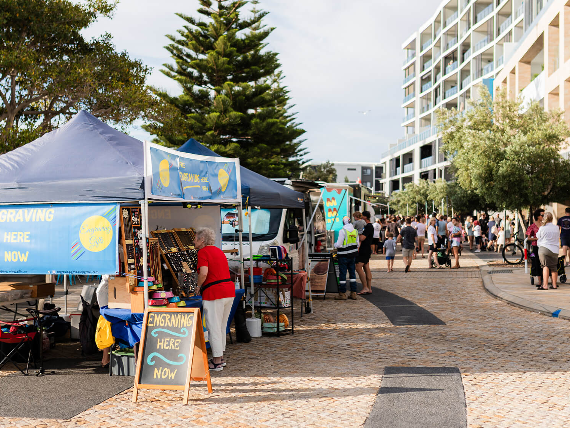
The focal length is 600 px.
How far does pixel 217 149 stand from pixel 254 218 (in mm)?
15904

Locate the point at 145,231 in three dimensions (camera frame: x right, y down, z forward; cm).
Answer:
(-143, 18, 615)

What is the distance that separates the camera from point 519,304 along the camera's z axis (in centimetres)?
1193

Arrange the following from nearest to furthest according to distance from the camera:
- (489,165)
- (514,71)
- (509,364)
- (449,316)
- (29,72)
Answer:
(509,364) < (449,316) < (29,72) < (489,165) < (514,71)

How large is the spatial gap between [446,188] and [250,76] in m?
16.9

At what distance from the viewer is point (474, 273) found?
1881cm

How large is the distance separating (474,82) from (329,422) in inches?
2328

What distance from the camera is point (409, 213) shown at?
62.7m

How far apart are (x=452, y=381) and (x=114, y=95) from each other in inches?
608

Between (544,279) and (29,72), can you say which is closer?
(544,279)

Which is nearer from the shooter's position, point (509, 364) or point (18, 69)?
point (509, 364)

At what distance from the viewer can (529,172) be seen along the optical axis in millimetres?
20652

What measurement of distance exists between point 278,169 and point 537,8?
55.5ft

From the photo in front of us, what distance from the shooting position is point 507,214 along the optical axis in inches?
1494

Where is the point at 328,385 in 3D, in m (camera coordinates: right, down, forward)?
(0.45, 1.76, 6.22)

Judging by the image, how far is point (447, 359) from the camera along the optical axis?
7.36 m

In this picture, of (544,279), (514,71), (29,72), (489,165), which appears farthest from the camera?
(514,71)

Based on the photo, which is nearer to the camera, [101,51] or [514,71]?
[101,51]

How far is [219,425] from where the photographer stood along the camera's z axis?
500 cm

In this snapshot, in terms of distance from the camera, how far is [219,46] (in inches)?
1133

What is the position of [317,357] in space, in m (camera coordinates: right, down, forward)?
(0.40, 1.78, 7.53)

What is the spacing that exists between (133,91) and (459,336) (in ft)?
45.4

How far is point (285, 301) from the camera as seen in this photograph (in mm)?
9626
